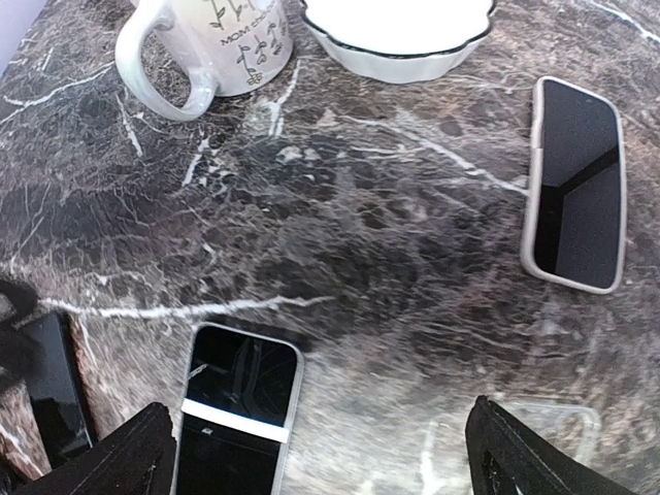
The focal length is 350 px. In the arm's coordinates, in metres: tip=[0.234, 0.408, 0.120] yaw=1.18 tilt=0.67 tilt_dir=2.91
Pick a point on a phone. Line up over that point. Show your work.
Phone: at (573, 234)
Going straight down, the gripper lands at: (344, 376)
Error right in the picture ~ 0.148 m
Error up in the picture ~ 0.078 m
Picture right, in the arm's axes = (cos(yaw), sin(yaw)) = (cos(1.18), sin(1.18)) = (0.381, 0.925)
Picture up, in the arm's axes = (-sin(yaw), cos(yaw)) = (-0.925, 0.381)
Move = error right * picture right + error up * picture up = 0.148 * (0.381, 0.925) + 0.078 * (-0.925, 0.381) = (-0.016, 0.167) m
Target = tip + move = (0.234, 0.408) + (-0.016, 0.167) = (0.218, 0.575) m
Length of the move = sqrt((-0.016)**2 + 0.167**2) = 0.168 m
Lined up before the move (within 0.02 m)? 0.168 >= 0.02, so no
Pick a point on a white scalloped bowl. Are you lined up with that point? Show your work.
White scalloped bowl: at (386, 56)
Going straight down, the gripper lands at: (344, 376)
Error right in the picture ~ 0.032 m
Error up in the picture ~ 0.183 m
Picture right, in the arm's axes = (cos(yaw), sin(yaw)) = (cos(1.18), sin(1.18)) = (0.381, 0.925)
Picture up, in the arm's axes = (-sin(yaw), cos(yaw)) = (-0.925, 0.381)
Move = error right * picture right + error up * picture up = 0.032 * (0.381, 0.925) + 0.183 * (-0.925, 0.381) = (-0.157, 0.099) m
Target = tip + move = (0.234, 0.408) + (-0.157, 0.099) = (0.077, 0.507) m
Length of the move = sqrt((-0.157)**2 + 0.099**2) = 0.186 m
Lined up (within 0.02 m)? 0.186 >= 0.02, so no
